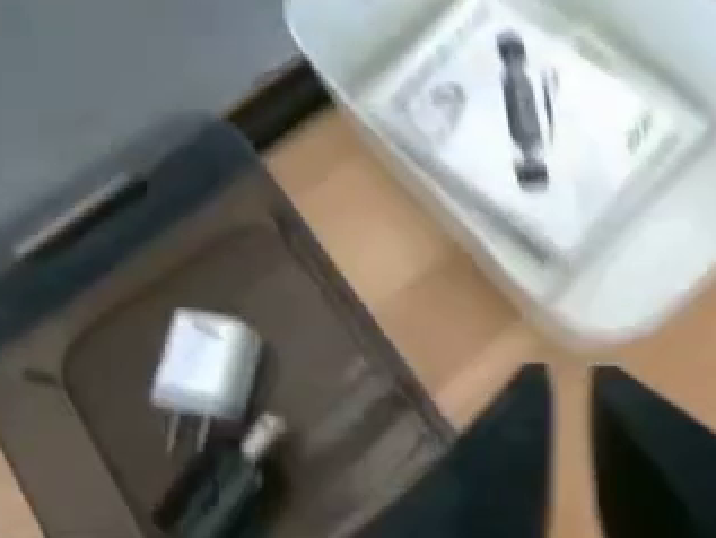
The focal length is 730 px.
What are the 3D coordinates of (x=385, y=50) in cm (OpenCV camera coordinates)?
(1.4, -10.5, 35.4)

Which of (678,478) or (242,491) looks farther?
(242,491)

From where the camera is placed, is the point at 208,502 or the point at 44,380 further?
the point at 44,380

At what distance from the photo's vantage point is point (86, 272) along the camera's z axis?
1.138 ft

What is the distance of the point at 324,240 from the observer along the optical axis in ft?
1.153

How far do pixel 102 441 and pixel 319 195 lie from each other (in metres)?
0.145

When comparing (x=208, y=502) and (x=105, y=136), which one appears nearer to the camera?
(x=208, y=502)

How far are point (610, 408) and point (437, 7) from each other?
310mm

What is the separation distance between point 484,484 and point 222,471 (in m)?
0.244

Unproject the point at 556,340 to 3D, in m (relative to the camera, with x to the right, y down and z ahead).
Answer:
(0.086, 0.031, 0.309)

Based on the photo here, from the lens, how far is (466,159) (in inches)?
12.33

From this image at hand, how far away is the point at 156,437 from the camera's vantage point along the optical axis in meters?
0.333

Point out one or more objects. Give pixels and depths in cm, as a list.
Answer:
- white bin [699, 243]: 31.2 cm
- white adapter [202, 358]: 31.6 cm
- white packet [527, 93]: 31.5 cm

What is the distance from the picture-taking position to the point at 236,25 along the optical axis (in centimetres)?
115.5

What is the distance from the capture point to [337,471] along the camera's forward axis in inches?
12.38

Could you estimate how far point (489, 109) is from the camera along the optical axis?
318 millimetres

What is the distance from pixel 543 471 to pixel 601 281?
0.261 meters

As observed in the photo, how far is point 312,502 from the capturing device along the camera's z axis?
0.312 m
